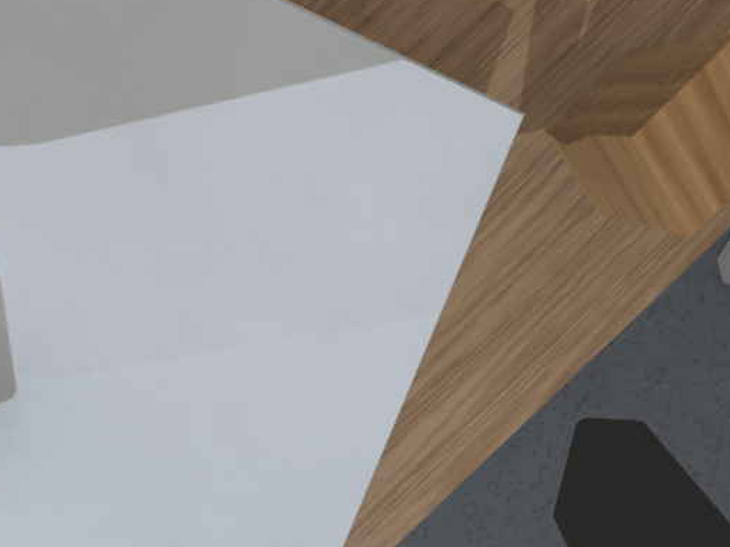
[request] Okay, the point at 189,519 versus the point at 0,329: which one's closer to the camera?
[reply] Of the point at 0,329 and the point at 189,519, the one nearer the lens is the point at 0,329.
[request] What is the depth value of the point at 397,124?
[reply] The camera sees the point at 397,124 at a depth of 10.5 cm.
[request] camera to the box seen at 162,276 distance pls
[reply] The box seen at 162,276 is at a depth of 10.0 cm.
[request] How far does the camera sit from the point at 15,183?
[reply] From the lens, the point at 15,183 is about 8.9 cm away.
[request] From the camera's point of view, which is nearer: the point at 439,457 or the point at 72,187?
[reply] For the point at 439,457 versus the point at 72,187, closer to the camera is the point at 72,187.
[request] Is the point at 52,462 less than 20 cm away from where the picture was taken? Yes or no?
[reply] yes
[request] Length of the straight line joining the point at 439,457 and the box seen at 162,276?
[reply] Measured in 3D, the distance from the point at 439,457 to the box seen at 162,276 is 10.1 cm.
